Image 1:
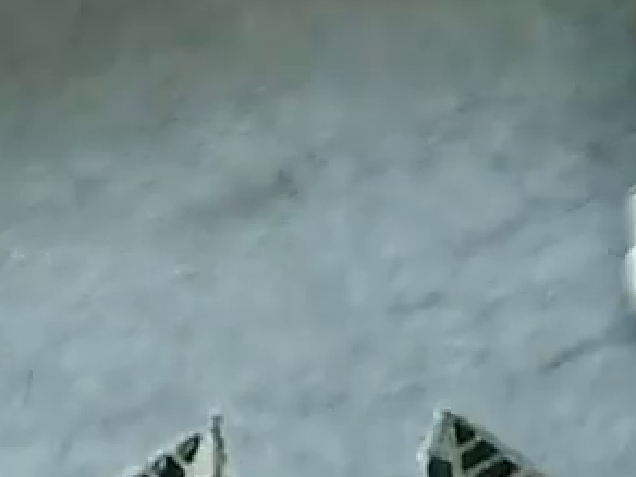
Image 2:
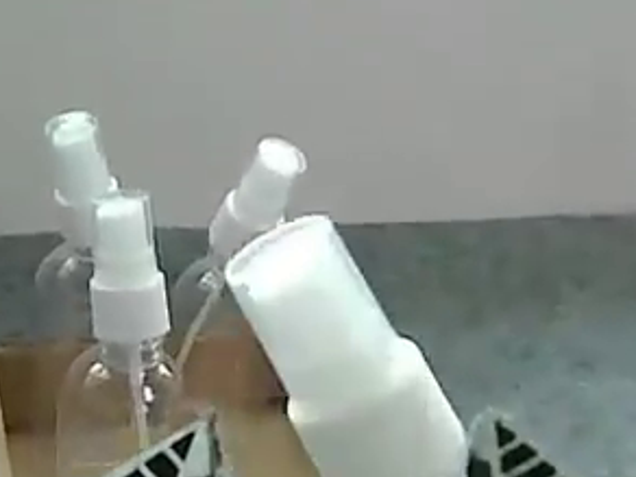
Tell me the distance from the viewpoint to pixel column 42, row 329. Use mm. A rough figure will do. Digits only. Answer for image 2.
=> 454
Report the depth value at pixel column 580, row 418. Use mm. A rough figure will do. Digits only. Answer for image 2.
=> 466
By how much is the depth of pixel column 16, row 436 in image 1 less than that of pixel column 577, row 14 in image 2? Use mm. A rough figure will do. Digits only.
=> 266
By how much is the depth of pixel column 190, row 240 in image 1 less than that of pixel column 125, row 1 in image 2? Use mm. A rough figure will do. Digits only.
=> 130
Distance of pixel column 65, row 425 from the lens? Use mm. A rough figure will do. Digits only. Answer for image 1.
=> 322
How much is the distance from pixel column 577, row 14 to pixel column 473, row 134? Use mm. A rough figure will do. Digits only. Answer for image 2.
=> 89
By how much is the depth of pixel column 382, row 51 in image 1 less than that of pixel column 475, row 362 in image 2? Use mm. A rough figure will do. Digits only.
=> 112
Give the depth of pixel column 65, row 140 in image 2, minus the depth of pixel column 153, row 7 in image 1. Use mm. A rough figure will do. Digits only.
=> -113
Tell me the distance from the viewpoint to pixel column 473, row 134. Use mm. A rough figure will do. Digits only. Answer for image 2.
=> 608
